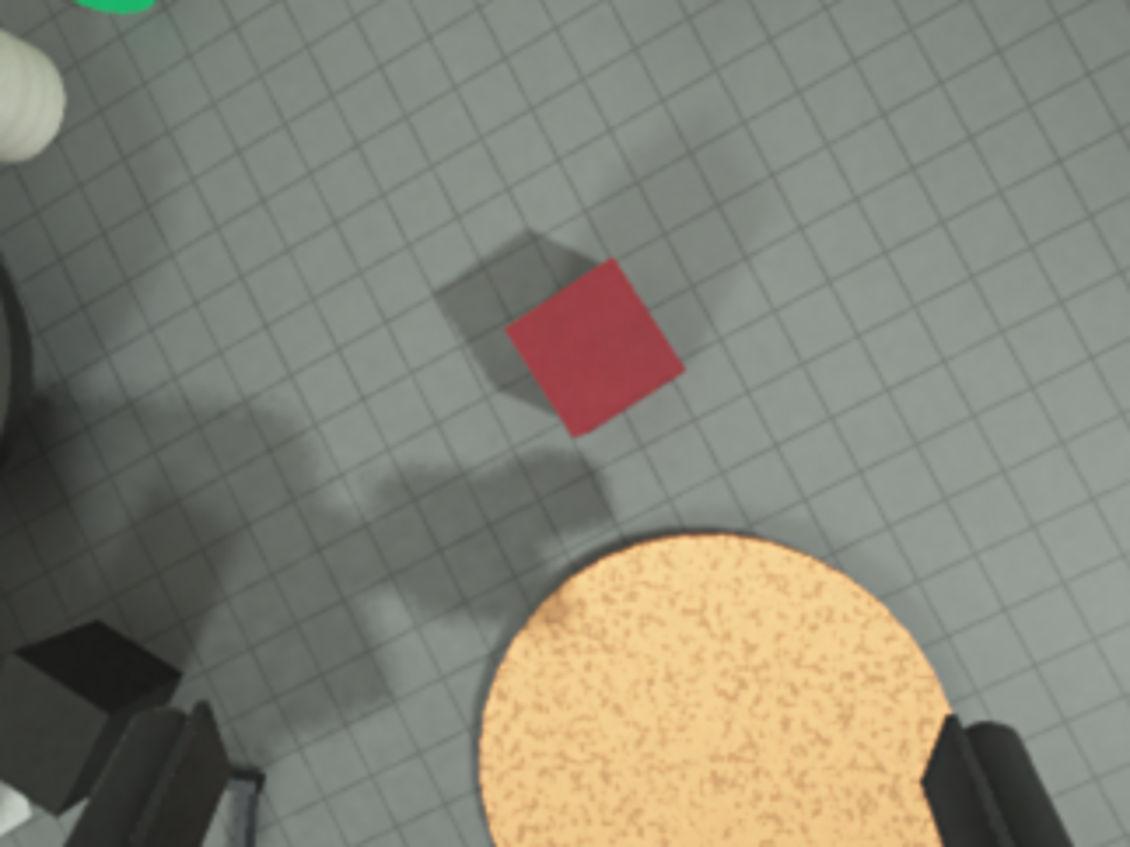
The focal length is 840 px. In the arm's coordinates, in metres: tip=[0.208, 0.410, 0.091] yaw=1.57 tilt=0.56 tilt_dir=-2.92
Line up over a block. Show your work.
Block: pixel (64, 712)
Where the gripper would land: (628, 600)
Gap right in the picture ≈ -0.112 m
Gap up in the picture ≈ -0.023 m
Picture right, in the arm's axes = (cos(yaw), sin(yaw)) = (cos(1.57), sin(1.57)) = (0.001, 1.000)
Picture up, in the arm's axes = (-sin(yaw), cos(yaw)) = (-1.000, 0.001)
Move = gap right × picture right + gap up × picture up = -0.112 × (0.001, 1.000) + (-0.023) × (-1.000, 0.001) = (0.023, -0.112) m
Goal = tip + move = (0.208, 0.410) + (0.023, -0.112) = (0.231, 0.298) m
Distance to move = √(0.023² + (-0.112)²) = 0.114 m
Already lined up (within 0.02 m)? 0.114 ≥ 0.02, so no
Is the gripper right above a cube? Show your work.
Cube: pixel (596, 348)
Where the gripper would land: (628, 600)
Gap right in the picture ≈ -0.005 m
Gap up in the picture ≈ 0.051 m
Picture right, in the arm's axes = (cos(yaw), sin(yaw)) = (cos(1.57), sin(1.57)) = (0.001, 1.000)
Picture up, in the arm's axes = (-sin(yaw), cos(yaw)) = (-1.000, 0.001)
Move = gap right × picture right + gap up × picture up = -0.005 × (0.001, 1.000) + 0.051 × (-1.000, 0.001) = (-0.051, -0.005) m
Goal = tip + move = (0.208, 0.410) + (-0.051, -0.005) = (0.157, 0.405) m
Distance to move = √((-0.051)² + (-0.005)²) = 0.051 m
Lined up (within 0.02 m)? 0.051 ≥ 0.02, so no
